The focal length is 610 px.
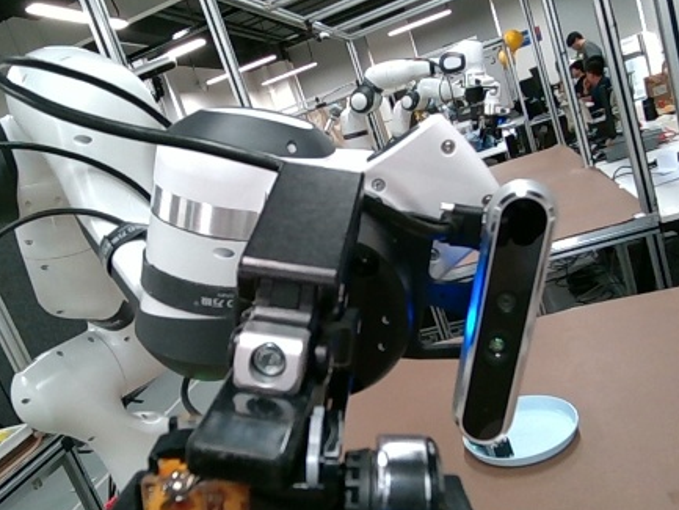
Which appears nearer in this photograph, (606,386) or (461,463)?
(461,463)

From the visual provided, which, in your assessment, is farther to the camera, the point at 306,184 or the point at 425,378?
the point at 425,378

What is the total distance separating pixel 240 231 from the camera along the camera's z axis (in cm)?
26.7

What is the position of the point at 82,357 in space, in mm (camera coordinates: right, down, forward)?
(-350, 139, 820)

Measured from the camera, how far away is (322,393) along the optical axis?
0.144 m

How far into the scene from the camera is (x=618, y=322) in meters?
1.250

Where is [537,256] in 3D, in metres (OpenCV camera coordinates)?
(0.065, 0.001, 0.200)

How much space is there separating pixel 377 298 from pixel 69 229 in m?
0.598

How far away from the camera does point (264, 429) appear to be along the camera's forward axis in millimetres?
124

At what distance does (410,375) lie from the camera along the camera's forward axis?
4.421 feet

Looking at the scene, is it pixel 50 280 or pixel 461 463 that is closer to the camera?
pixel 50 280

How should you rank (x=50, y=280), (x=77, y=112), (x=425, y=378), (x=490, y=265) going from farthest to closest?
1. (x=425, y=378)
2. (x=50, y=280)
3. (x=77, y=112)
4. (x=490, y=265)

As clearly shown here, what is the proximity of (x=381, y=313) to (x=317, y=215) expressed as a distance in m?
0.078

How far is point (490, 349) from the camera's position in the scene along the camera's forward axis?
209 millimetres

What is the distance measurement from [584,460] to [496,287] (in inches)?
30.59

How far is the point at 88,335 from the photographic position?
85.4 cm

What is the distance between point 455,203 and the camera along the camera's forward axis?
23.7 cm

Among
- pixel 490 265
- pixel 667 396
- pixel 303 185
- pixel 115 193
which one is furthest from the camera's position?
pixel 667 396

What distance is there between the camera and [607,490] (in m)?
0.785

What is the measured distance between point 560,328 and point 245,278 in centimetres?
129.3

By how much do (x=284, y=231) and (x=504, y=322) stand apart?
0.094m

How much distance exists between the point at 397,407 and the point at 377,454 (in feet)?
3.690

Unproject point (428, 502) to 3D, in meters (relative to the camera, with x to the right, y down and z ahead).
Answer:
(0.019, 0.053, 0.126)
